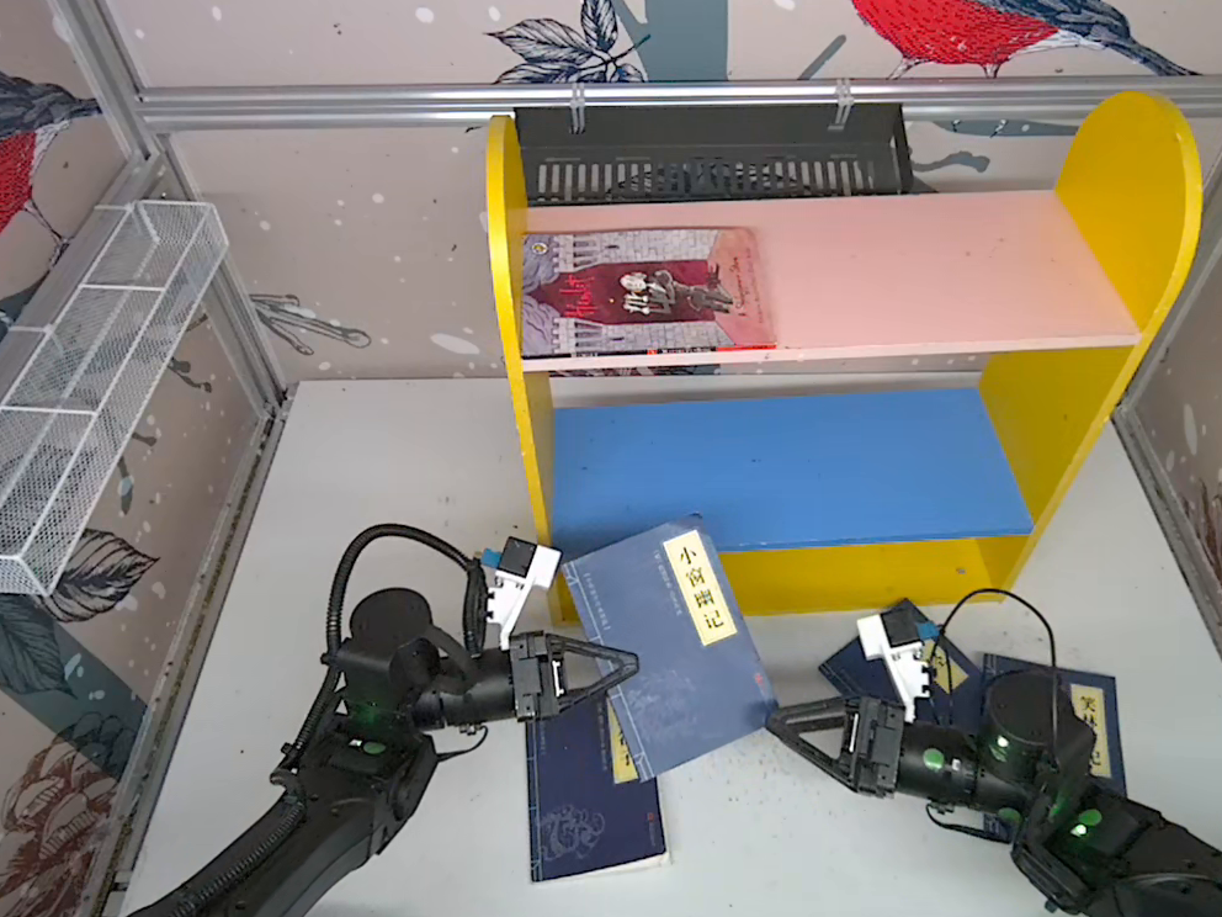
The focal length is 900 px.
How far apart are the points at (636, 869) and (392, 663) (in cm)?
34.6
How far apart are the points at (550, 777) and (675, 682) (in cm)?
23.5
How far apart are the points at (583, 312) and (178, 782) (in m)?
0.638
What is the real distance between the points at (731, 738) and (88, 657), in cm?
64.5
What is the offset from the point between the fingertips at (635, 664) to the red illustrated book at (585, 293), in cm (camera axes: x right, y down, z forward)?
-3.9, -30.1, -1.6
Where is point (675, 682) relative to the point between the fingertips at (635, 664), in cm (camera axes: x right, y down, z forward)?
3.3, 1.4, -0.2
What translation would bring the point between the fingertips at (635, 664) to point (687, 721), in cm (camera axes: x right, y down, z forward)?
4.3, 4.3, -1.1
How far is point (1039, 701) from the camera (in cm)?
61.8
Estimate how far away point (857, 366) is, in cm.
125.6
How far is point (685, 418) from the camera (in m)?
0.998
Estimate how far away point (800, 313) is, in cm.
71.7
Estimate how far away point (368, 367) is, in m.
1.239
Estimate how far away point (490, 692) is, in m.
0.684
